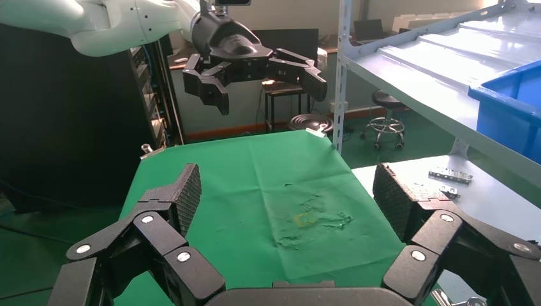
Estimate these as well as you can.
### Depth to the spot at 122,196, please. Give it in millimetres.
About 1841 mm from the camera.

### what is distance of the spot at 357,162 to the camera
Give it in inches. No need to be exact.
Around 84 in.

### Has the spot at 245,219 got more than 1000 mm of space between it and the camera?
No.

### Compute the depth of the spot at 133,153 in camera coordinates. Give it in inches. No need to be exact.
Approximately 67 in.

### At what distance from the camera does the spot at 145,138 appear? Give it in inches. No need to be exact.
Somewhere near 66 in.

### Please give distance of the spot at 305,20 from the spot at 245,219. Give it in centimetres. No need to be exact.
Just about 203 cm.

